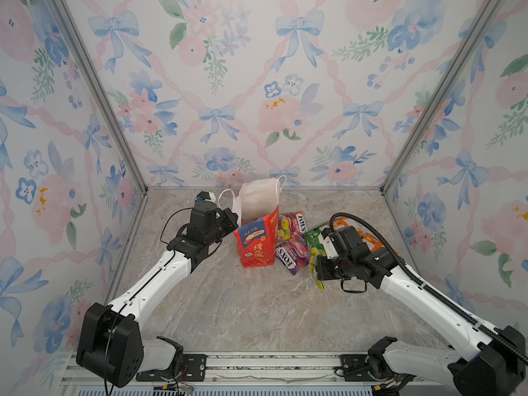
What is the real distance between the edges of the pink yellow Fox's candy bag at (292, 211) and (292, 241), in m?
0.14
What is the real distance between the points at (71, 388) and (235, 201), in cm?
71.8
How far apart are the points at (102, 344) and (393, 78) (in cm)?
111.4
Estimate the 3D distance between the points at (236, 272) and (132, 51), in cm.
82.4
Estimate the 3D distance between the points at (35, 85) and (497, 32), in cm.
124.7
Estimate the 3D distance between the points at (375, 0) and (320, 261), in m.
0.76
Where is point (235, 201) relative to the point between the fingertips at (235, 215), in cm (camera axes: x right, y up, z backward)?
-0.3, 4.4, -1.6
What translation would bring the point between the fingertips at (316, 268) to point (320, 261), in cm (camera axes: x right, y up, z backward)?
-1.5, 4.1, 10.1
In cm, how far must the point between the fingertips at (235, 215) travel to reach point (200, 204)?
20.7
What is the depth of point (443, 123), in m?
0.91
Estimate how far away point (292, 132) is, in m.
1.05
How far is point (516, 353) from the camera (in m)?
0.38
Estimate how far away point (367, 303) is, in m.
0.89
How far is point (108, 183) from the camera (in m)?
0.98
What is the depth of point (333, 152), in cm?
112.4
